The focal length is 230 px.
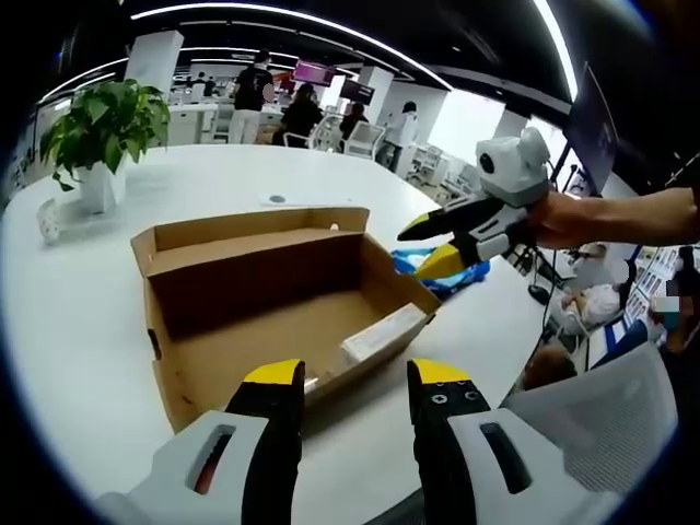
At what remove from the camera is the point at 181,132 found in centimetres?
187.2

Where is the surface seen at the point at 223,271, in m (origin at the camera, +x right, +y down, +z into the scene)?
(-0.141, 0.011, 0.211)

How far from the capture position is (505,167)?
0.572ft

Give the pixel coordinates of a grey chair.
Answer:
(606, 427)

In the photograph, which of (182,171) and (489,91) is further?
(489,91)

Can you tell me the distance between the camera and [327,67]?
2.416 metres

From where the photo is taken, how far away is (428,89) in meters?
4.735

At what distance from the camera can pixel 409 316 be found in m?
0.258

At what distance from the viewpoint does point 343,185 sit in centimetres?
73.1

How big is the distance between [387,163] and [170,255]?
4047 millimetres

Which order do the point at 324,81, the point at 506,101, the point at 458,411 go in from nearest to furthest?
the point at 458,411 → the point at 324,81 → the point at 506,101

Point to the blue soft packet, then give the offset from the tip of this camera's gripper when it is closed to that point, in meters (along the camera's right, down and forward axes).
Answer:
[468,277], offset (0.237, -0.016, 0.331)

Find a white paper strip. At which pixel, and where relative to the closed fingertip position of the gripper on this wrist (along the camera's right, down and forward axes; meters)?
(378, 335), offset (0.023, 0.025, 0.102)

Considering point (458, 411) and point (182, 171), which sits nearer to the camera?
point (458, 411)

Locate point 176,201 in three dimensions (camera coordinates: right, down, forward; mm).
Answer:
(-407, -132, 386)

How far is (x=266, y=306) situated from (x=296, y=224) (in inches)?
7.52

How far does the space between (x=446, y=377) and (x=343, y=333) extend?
214mm

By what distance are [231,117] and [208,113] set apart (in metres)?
0.463

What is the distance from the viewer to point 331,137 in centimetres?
301.9

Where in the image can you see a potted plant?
[104, 121]

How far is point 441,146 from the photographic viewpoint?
15.886 feet

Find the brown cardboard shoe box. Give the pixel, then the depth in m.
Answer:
[272,301], 0.288 m
